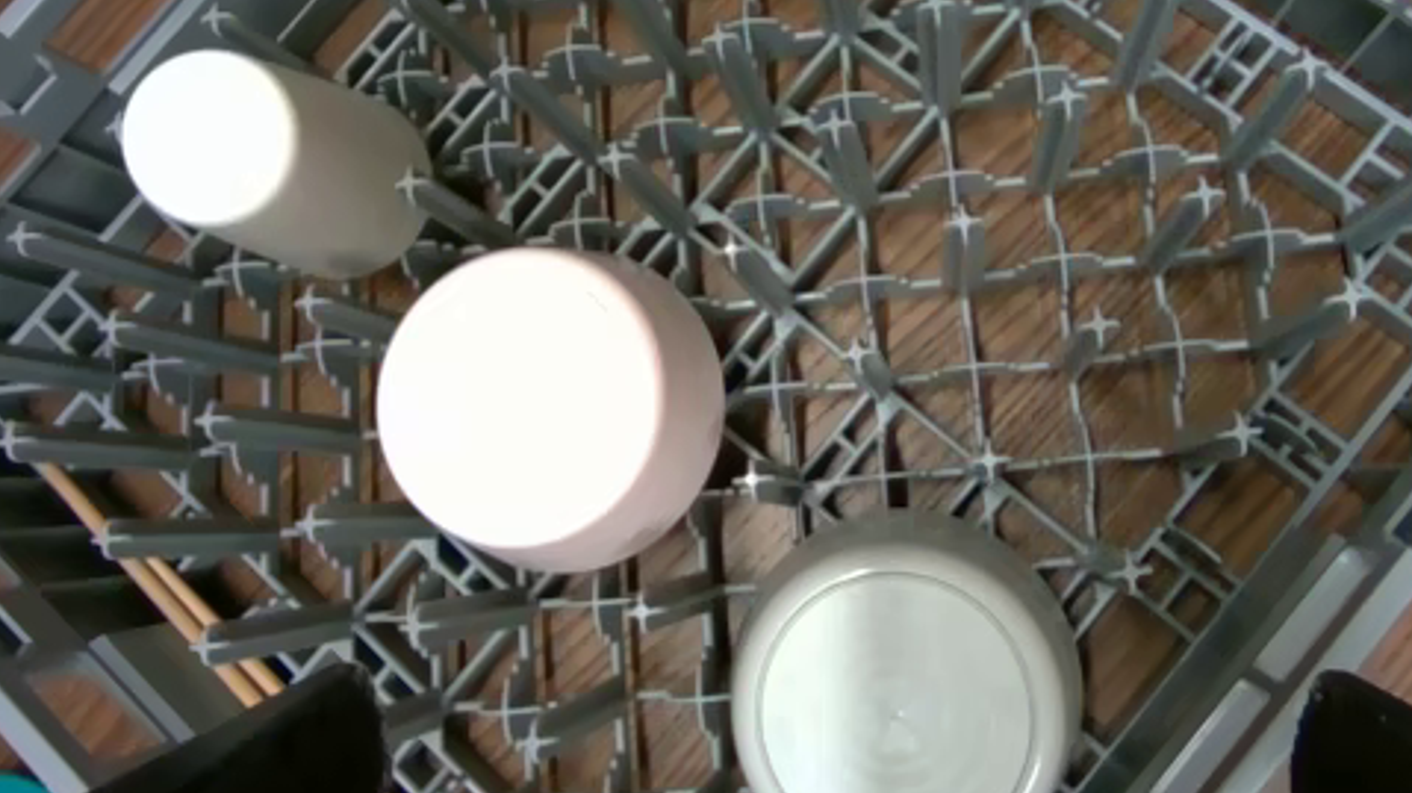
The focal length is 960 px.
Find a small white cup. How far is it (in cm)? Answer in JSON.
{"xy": [269, 154], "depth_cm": 30.3}
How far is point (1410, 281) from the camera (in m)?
0.354
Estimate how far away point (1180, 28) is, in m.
0.384
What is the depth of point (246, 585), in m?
0.401
